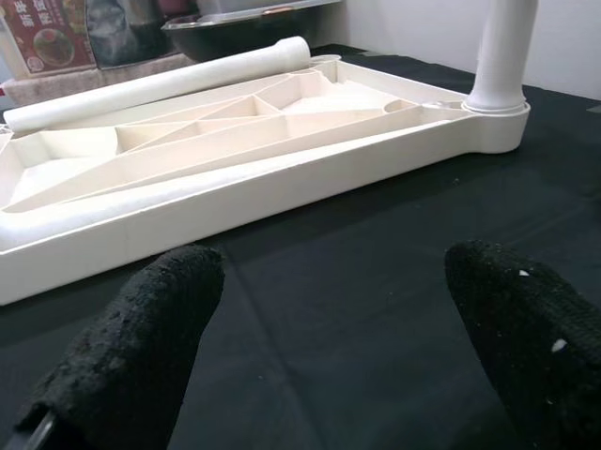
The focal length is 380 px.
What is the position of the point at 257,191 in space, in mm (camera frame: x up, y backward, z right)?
(23, -265, -33)

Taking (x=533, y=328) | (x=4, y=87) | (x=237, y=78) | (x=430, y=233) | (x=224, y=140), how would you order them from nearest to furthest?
(x=533, y=328)
(x=430, y=233)
(x=224, y=140)
(x=237, y=78)
(x=4, y=87)

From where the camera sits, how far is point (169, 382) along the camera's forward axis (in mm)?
71

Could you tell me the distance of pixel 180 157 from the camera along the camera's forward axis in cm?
32.4

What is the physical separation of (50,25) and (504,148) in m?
1.060

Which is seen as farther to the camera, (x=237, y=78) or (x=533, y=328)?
(x=237, y=78)

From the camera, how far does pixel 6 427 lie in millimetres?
165

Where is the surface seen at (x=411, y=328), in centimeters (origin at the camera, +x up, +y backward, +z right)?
(-4.9, -18.1, 5.0)

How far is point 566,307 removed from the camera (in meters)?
0.065

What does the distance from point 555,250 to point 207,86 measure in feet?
1.407

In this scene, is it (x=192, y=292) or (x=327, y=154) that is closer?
(x=192, y=292)

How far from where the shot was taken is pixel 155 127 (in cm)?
38.1

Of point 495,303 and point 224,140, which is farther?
point 224,140

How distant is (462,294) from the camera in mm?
93

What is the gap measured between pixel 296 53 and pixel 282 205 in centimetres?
33.6

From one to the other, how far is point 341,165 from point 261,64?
0.302m

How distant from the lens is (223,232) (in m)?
0.268

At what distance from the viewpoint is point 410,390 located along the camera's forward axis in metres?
0.155

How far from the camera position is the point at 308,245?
247 mm

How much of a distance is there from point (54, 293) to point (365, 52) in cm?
72.9

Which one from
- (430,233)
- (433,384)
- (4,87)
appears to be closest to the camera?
(433,384)

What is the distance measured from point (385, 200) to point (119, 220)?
177 mm

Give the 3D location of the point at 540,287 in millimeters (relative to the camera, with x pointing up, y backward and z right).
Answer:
(-12, -70, 43)
